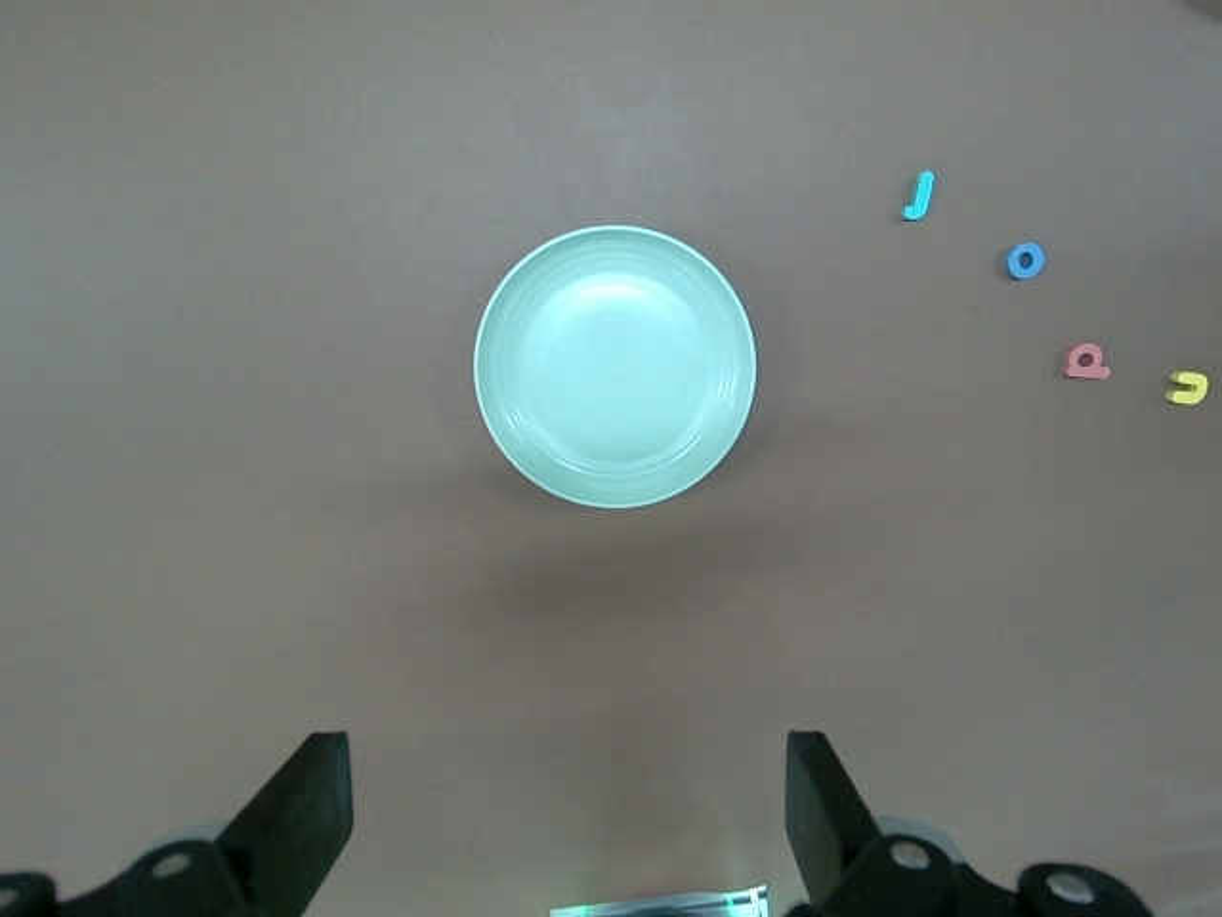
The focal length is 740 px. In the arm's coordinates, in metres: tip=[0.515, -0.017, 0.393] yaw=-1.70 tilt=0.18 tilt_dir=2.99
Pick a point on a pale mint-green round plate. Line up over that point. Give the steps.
Pale mint-green round plate: at (613, 344)
Where the gripper would land: (604, 409)
Gap right in the picture ≈ 0.008 m
Gap up in the picture ≈ 0.046 m
Picture right, in the arm's axes = (cos(yaw), sin(yaw)) = (cos(-1.70), sin(-1.70)) = (-0.129, -0.992)
Picture up, in the arm's axes = (-sin(yaw), cos(yaw)) = (0.992, -0.129)
Move = gap right × picture right + gap up × picture up = 0.008 × (-0.129, -0.992) + 0.046 × (0.992, -0.129) = (0.045, -0.014) m
Goal = tip + move = (0.515, -0.017) + (0.045, -0.014) = (0.560, -0.031) m
Distance to move = √(0.045² + (-0.014)²) = 0.047 m
Already lined up (within 0.02 m)? 0.047 ≥ 0.02, so no
